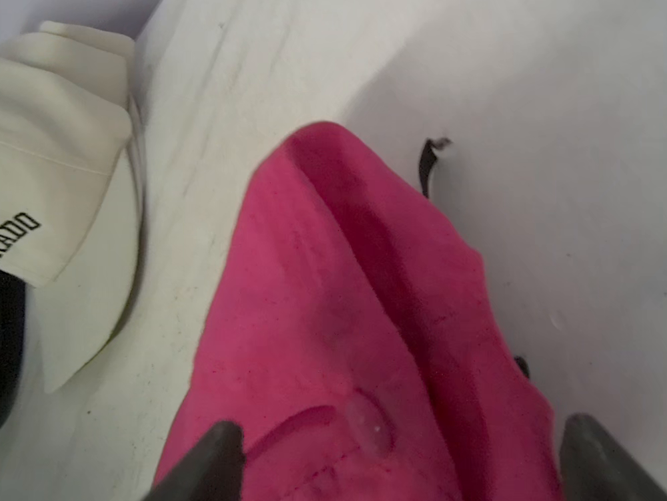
How far in front of the tool tip does the cream fabric baseball cap @ (9,133) sit along the gripper's pointing direction, ignoring sideways offset? No need to be exact. Say it as you would aloud. two hundred ten millimetres
Work out how far left or right the cream fabric baseball cap @ (9,133) is from the claw. No need to be exact. Say it as you would aloud. two hundred fifty-six millimetres to the left
